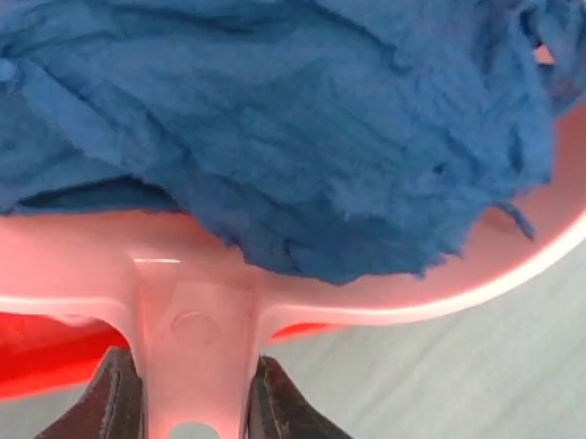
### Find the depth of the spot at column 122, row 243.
Roughly 0.119 metres.

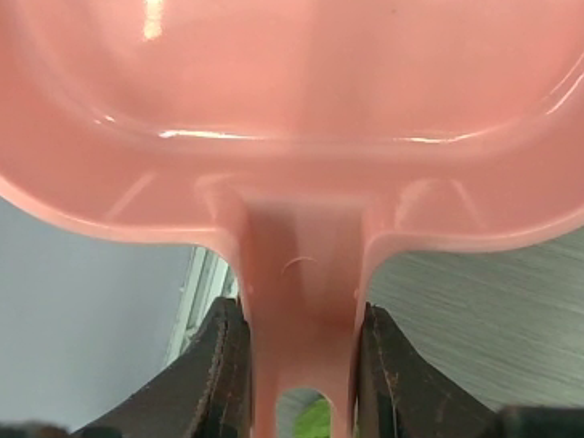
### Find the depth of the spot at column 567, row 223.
Roughly 0.110 metres.

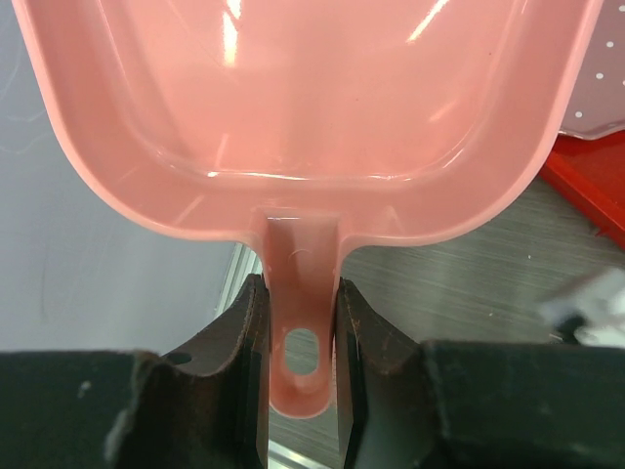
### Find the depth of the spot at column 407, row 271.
Roughly 0.435 metres.

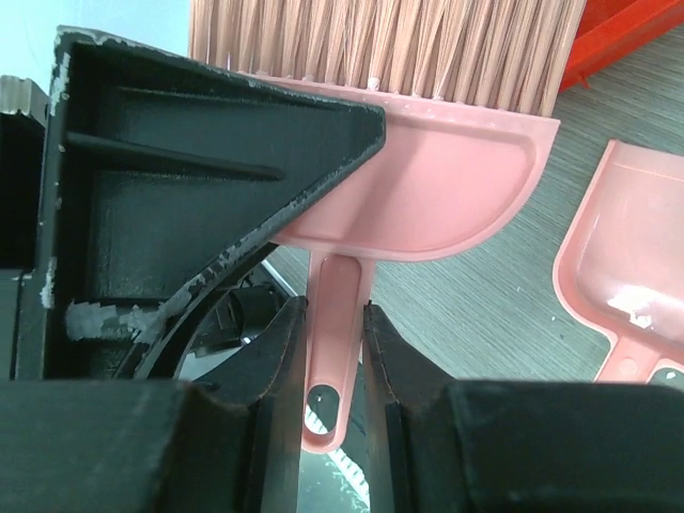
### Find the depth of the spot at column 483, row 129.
Roughly 0.118 metres.

